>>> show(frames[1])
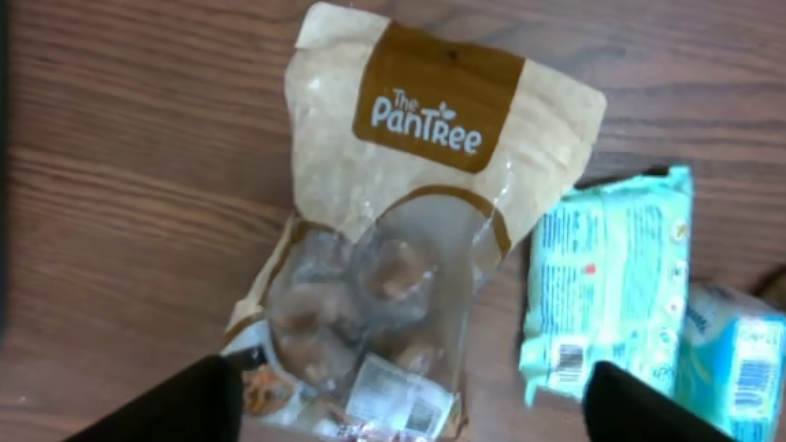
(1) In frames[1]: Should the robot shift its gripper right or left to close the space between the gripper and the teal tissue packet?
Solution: right
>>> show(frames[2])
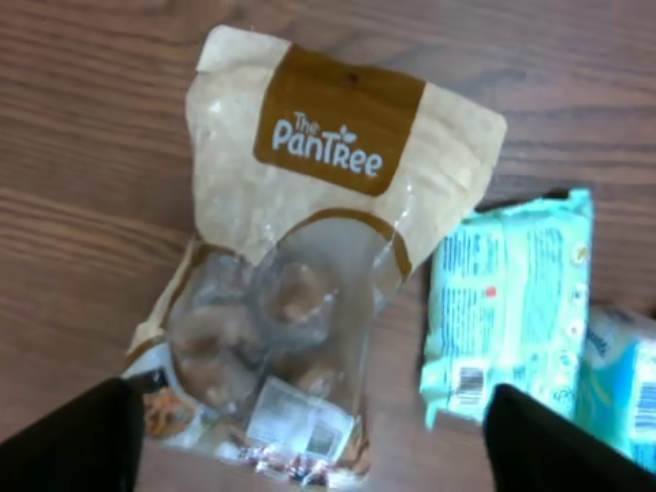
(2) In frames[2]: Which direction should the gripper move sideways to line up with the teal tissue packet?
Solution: right
